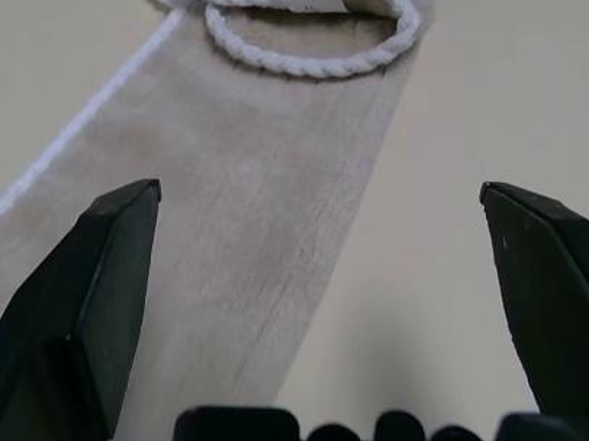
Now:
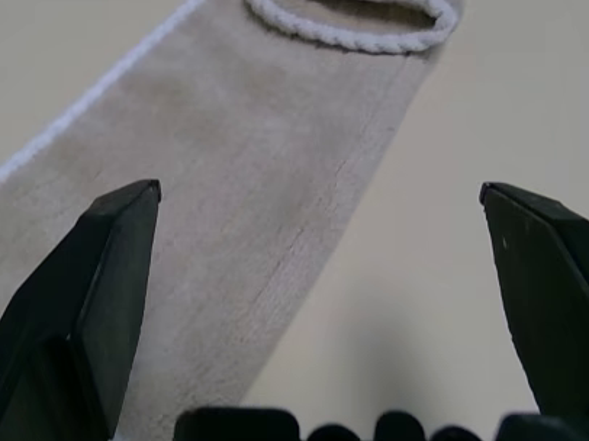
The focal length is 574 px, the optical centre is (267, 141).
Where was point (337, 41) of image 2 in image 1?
[304, 72]
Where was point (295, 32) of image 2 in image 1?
[261, 66]
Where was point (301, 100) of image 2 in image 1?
[274, 139]
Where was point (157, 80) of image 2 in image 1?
[122, 128]
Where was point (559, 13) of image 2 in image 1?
[534, 22]
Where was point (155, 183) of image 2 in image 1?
on the gripper
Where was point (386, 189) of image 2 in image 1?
[371, 230]
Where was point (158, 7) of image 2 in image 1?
[120, 47]
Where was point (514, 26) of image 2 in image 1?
[489, 40]
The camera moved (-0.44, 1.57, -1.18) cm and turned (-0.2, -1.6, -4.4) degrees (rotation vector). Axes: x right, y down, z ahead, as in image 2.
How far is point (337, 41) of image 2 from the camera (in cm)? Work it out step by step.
Same point in image 1: (304, 72)
Lens distortion: small
Corrected for the turn = (304, 72) rotated by (0.2, 1.6, 4.4) degrees = (325, 73)
Parallax in y = 73 - 41 = 32 px
Pixels from centre = 73 - 141 = -68 px
Depth = (focal length * move down - pixels from centre * move ahead) / parallax = (574 * 1.57 - (-68) * (-1.18)) / 32 = (901.18 - 80.24) / 32 = 820.94 / 32 = 25.7 cm
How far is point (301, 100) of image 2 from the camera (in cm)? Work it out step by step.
Same point in image 1: (274, 139)
Lens distortion: small
Corrected for the turn = (274, 139) rotated by (0.2, 1.6, 4.4) degrees = (290, 138)
Parallax in y = 138 - 100 = 38 px
Pixels from centre = 138 - 141 = -3 px
Depth = (focal length * move down - pixels from centre * move ahead) / parallax = (574 * 1.57 - (-3) * (-1.18)) / 38 = (901.18 - 3.54) / 38 = 897.64 / 38 = 23.6 cm
